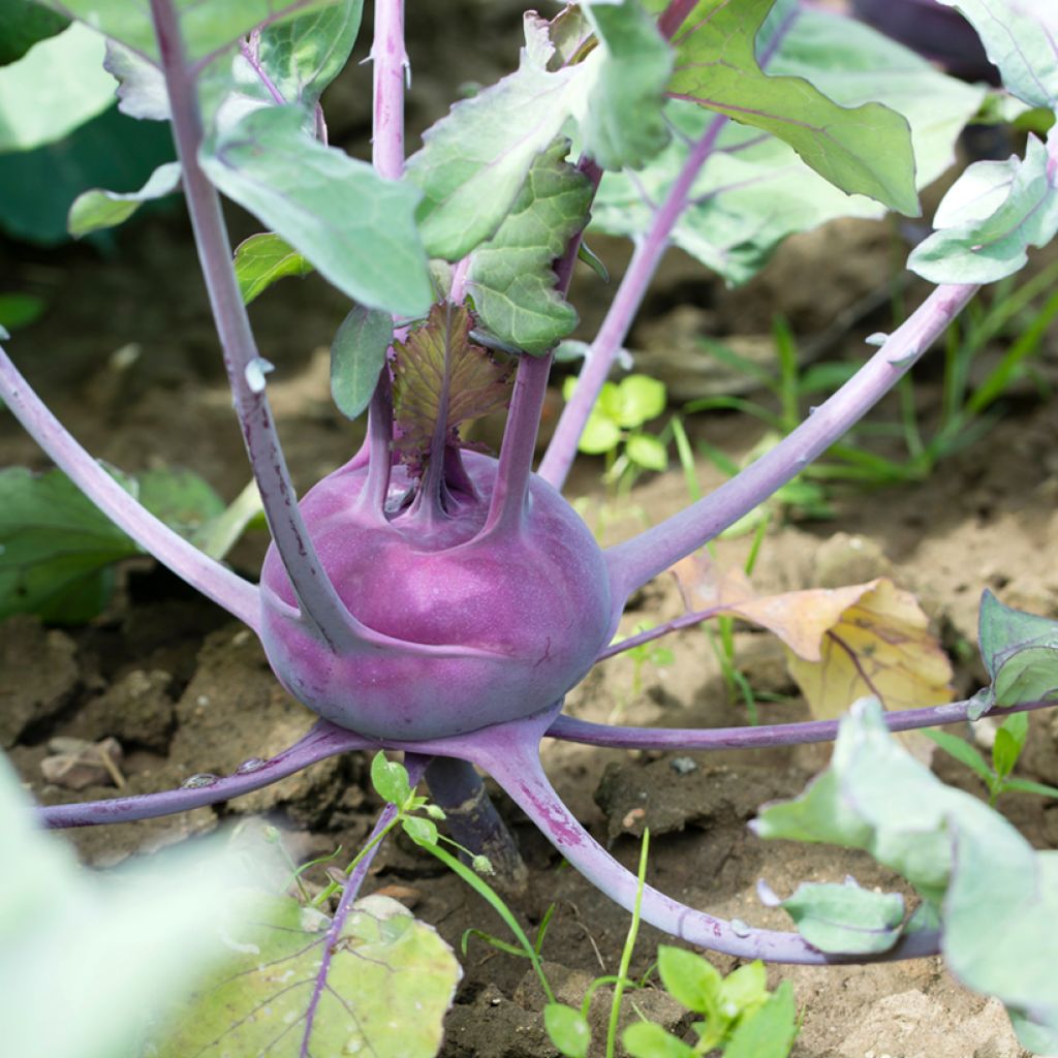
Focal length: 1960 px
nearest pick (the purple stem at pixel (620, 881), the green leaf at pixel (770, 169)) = the purple stem
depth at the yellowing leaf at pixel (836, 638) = 0.52 m
